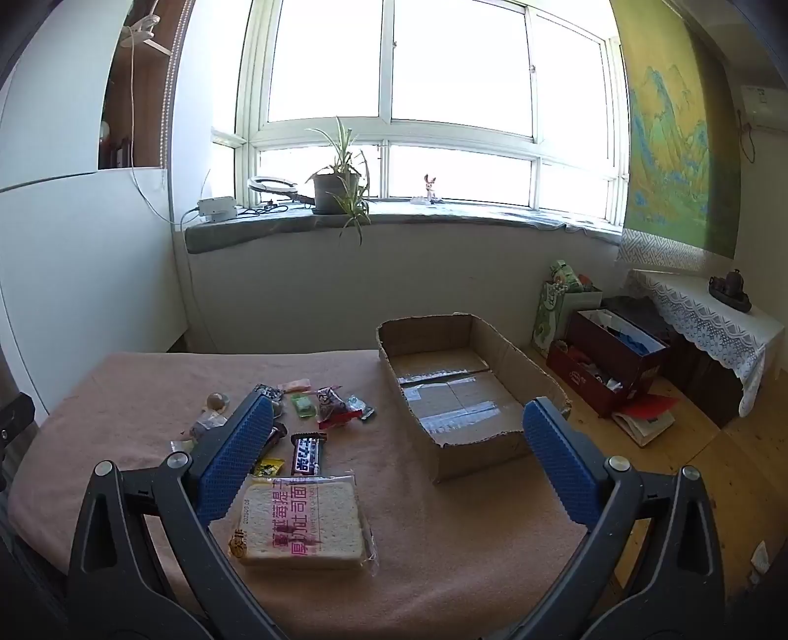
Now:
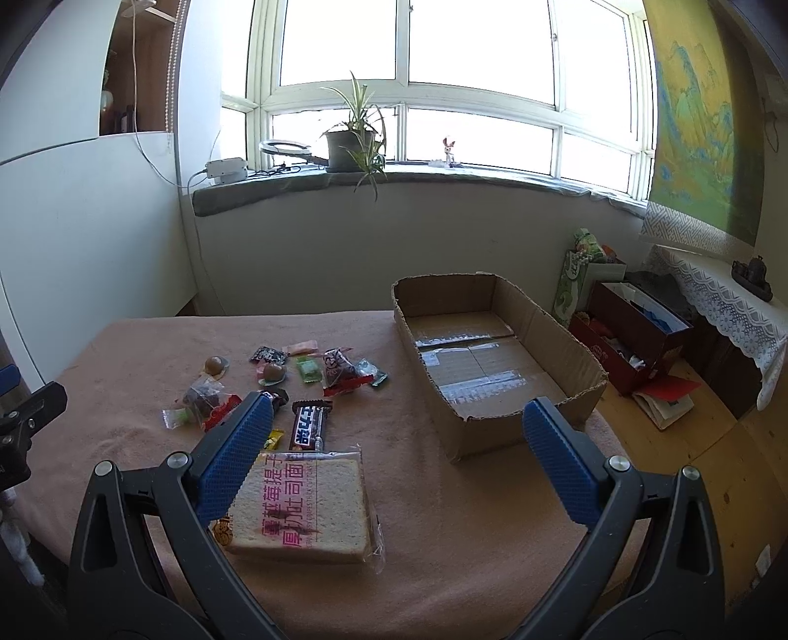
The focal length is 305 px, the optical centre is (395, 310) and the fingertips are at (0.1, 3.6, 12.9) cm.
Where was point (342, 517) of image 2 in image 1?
[341, 529]
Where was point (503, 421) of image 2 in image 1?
[476, 446]
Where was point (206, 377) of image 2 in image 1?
[209, 412]
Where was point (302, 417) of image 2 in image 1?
[300, 448]
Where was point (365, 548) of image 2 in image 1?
[361, 554]
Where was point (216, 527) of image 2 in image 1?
[231, 540]
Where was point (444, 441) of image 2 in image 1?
[425, 466]
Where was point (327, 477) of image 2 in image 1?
[326, 497]
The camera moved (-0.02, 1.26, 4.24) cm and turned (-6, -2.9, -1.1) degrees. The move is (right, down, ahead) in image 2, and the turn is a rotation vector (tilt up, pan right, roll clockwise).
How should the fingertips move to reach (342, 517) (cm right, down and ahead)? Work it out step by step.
In image 1: (341, 529)
Lens distortion: too large to triangulate
Depth ≈ 16.5 cm
Right of the camera ≈ -3.5 cm
Down from the camera ≈ 13.7 cm
Offset = (right, down, depth) − fingertips = (-3.5, 13.7, 16.5) − (0.1, 3.6, 12.9) = (-3.6, 10.1, 3.6) cm
Would closing now pinch that exact spot? no
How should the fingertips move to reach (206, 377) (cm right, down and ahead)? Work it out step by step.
In image 1: (209, 412)
Lens distortion: too large to triangulate
Depth ≈ 28.2 cm
Right of the camera ≈ -20.9 cm
Down from the camera ≈ 7.3 cm
Offset = (right, down, depth) − fingertips = (-20.9, 7.3, 28.2) − (0.1, 3.6, 12.9) = (-21.0, 3.7, 15.3) cm
Would closing now pinch that exact spot? no
